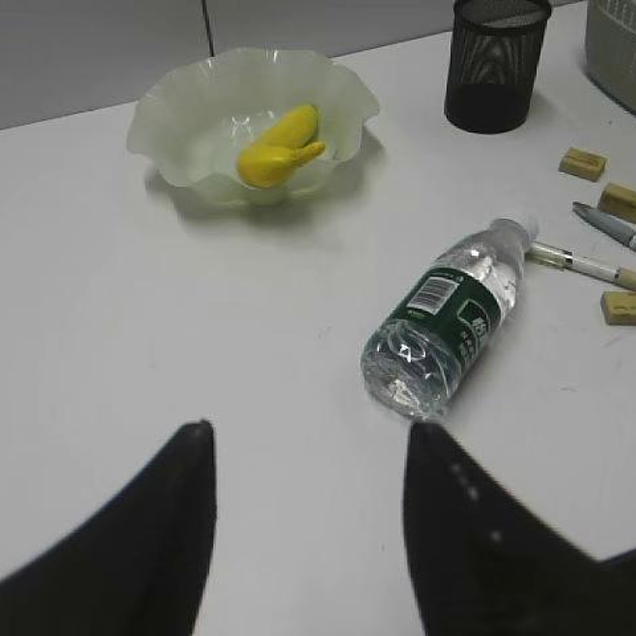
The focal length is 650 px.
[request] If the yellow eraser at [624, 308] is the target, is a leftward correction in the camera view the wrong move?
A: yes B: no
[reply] A
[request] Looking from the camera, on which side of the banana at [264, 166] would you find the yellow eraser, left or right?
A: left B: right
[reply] B
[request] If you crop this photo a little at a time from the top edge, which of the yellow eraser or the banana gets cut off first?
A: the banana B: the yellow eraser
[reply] A
